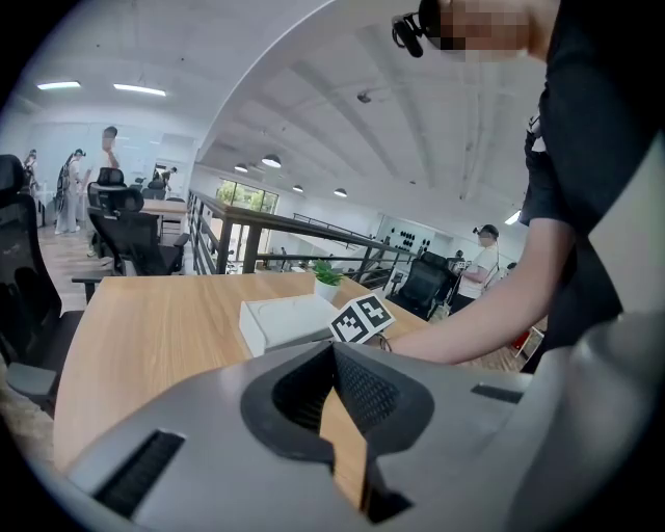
Measured from the camera, pixel (366, 257) is 6.4 feet away.
In the real scene, pixel (366, 257) and pixel (422, 152) are separated by 11.9 feet, point to point.
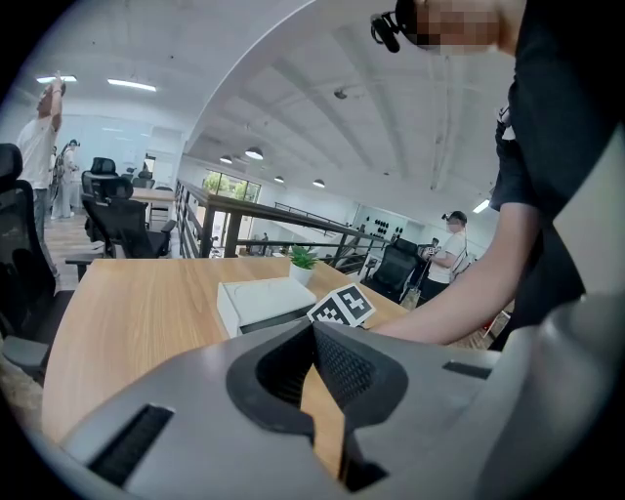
Measured from the camera, pixel (327, 308) is 0.7 feet away.
In the real scene, pixel (322, 171) and pixel (303, 209) are separated by 6.2 feet, point to point.
